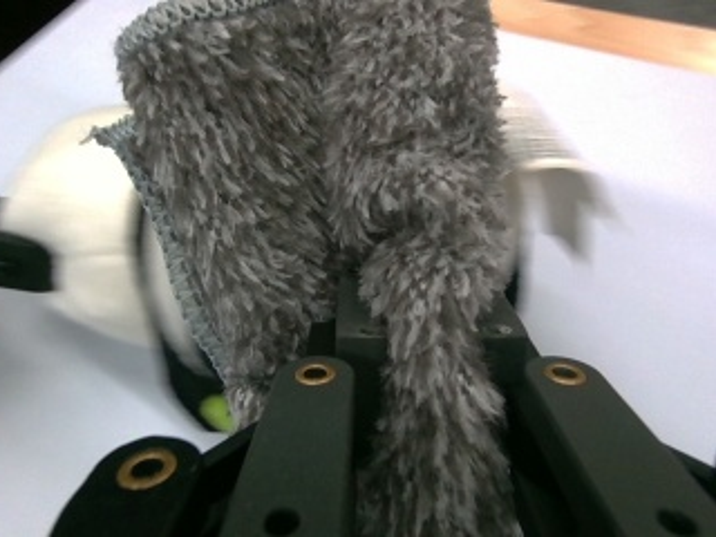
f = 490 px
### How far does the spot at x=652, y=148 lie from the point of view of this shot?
~270 mm.

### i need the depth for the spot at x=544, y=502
~65 mm.

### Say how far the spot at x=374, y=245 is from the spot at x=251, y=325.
~33 mm.

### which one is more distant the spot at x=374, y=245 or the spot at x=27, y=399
The spot at x=27, y=399.

